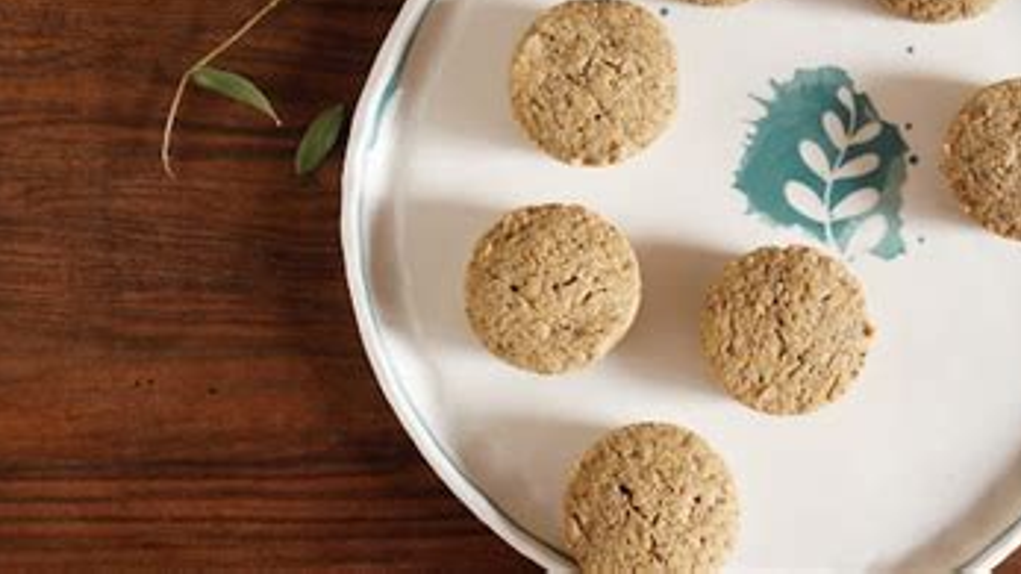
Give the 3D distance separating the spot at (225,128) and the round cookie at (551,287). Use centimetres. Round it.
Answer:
13 cm
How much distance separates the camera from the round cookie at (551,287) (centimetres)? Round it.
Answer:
86 cm
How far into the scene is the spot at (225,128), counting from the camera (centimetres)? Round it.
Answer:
91 cm
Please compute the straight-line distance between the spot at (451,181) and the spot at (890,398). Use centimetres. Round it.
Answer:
16 cm
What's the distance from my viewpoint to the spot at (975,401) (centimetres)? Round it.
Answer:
91 cm
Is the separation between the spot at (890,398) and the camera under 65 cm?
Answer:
no
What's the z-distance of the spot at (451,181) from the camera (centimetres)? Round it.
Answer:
90 cm
